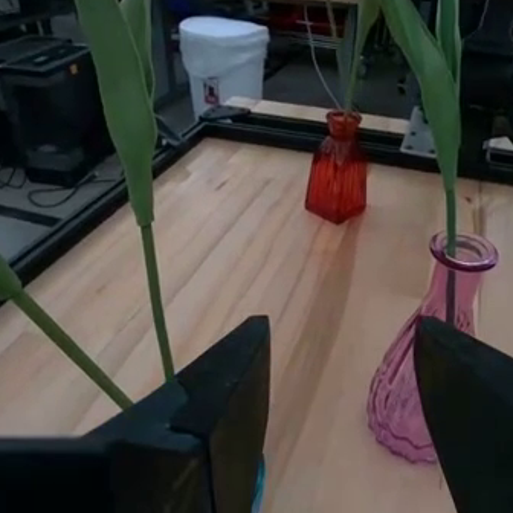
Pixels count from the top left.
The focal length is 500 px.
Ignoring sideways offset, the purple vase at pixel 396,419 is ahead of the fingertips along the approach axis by one hundred sixty millimetres.
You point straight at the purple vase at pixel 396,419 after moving forty-eight millimetres right and one hundred forty-seven millimetres down.
